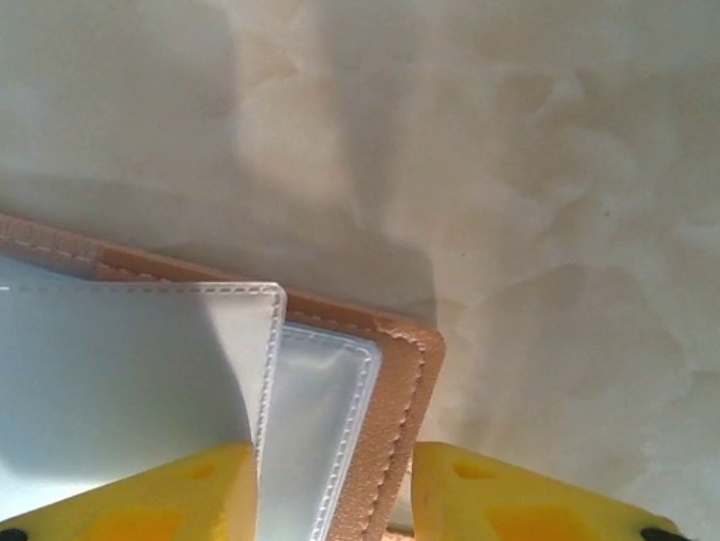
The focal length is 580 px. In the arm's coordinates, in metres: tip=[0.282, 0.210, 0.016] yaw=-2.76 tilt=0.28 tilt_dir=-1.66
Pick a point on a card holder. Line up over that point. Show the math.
Card holder: at (376, 467)
Where the gripper would land: (333, 454)
Offset right in the picture ≈ 0.008 m
Offset up in the picture ≈ -0.004 m
Picture right, in the arm's axes = (cos(yaw), sin(yaw)) = (cos(-2.76), sin(-2.76)) = (-0.928, -0.372)
Picture up, in the arm's axes = (-sin(yaw), cos(yaw)) = (0.372, -0.928)
Move = offset right × picture right + offset up × picture up = 0.008 × (-0.928, -0.372) + (-0.004) × (0.372, -0.928) = (-0.009, 0.001) m
Goal = tip + move = (0.282, 0.210) + (-0.009, 0.001) = (0.273, 0.211) m
Distance to move = √((-0.009)² + 0.001²) = 0.009 m
Lined up to begin with (within 0.02 m)? 0.009 < 0.02, so yes
